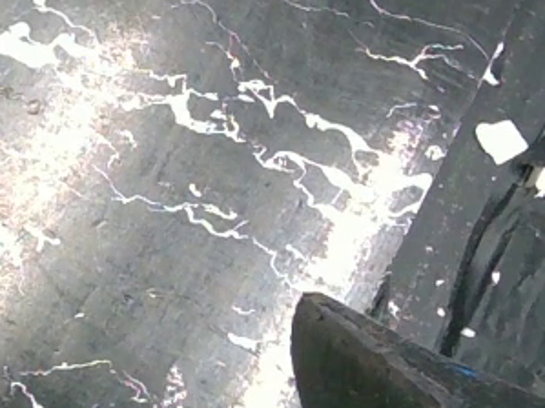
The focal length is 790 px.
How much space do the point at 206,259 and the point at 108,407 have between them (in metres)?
0.073

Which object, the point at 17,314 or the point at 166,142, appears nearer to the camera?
the point at 17,314

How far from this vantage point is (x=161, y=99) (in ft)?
1.115

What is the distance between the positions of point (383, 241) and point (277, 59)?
0.090 metres

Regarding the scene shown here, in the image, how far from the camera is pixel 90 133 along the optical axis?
1.083 feet

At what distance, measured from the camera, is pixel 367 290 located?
1.130 ft

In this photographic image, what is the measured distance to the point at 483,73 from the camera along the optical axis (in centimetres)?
37.5

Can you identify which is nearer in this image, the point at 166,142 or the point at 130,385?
the point at 130,385

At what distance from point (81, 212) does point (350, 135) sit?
12.0cm

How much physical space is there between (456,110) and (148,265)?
149mm

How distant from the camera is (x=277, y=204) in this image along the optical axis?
1.123 feet

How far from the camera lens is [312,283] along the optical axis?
0.339 m

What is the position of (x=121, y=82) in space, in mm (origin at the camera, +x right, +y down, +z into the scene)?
(-65, -53, 337)

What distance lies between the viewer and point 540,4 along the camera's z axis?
1.271ft

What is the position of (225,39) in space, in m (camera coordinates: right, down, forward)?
(-0.022, -0.072, 0.351)

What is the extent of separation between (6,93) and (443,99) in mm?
189

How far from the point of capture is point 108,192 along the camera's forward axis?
0.327 meters

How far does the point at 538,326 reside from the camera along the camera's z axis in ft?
1.178

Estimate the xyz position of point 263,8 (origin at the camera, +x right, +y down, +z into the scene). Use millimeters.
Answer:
(-5, -86, 358)

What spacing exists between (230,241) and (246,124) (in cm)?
5.1
